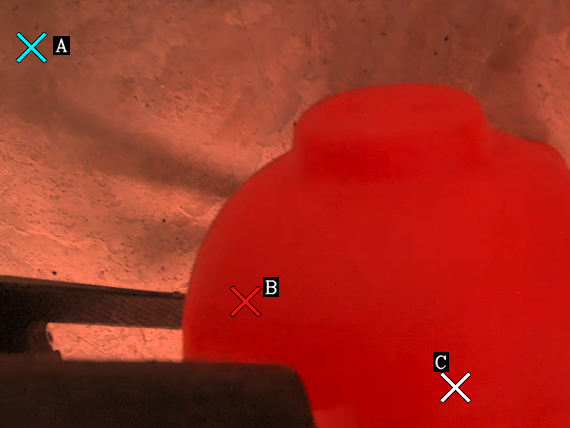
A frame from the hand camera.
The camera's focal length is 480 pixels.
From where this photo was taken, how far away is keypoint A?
The image puts keypoint A at a depth of 21 cm.

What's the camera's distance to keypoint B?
The camera sees keypoint B at a depth of 8 cm.

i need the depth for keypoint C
The estimated depth of keypoint C from the camera is 7 cm.

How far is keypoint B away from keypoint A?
In the real scene, keypoint B and keypoint A are separated by 17 cm, point to point.

